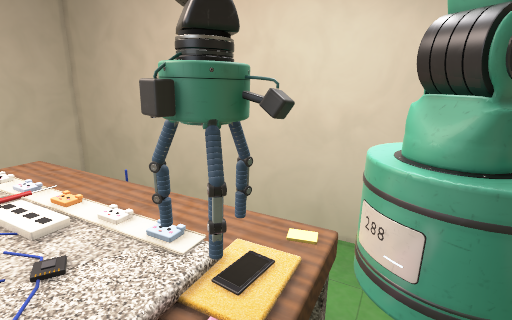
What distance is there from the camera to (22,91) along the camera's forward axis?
286.7 cm

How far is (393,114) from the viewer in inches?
73.46

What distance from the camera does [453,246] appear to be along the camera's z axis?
413mm

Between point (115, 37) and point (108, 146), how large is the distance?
3.791 feet

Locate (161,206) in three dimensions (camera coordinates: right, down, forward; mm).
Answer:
(-121, 60, 373)

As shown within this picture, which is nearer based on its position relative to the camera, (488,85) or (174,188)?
(488,85)

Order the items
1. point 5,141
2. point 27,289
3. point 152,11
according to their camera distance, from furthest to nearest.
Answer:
point 5,141 → point 152,11 → point 27,289

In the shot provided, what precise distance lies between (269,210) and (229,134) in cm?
72.7

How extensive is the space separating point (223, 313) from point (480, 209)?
46.6cm

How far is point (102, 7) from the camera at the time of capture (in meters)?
2.823

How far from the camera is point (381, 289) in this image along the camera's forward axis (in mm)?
513

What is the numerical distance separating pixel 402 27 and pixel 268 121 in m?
1.066

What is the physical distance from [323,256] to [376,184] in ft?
1.177

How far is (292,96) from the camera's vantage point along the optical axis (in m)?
2.147

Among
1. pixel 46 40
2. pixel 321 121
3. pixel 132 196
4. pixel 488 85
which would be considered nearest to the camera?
pixel 488 85

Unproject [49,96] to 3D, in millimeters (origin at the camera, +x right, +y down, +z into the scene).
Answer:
(-2190, -674, 3088)

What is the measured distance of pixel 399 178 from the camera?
457 millimetres

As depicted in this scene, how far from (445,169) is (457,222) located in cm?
9.6

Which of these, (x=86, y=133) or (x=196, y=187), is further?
(x=86, y=133)

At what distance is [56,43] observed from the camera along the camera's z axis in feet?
10.107

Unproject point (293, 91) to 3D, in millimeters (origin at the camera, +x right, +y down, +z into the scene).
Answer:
(275, -502, 2135)

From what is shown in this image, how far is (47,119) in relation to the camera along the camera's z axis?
3.100 m

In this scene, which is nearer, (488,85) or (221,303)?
(488,85)
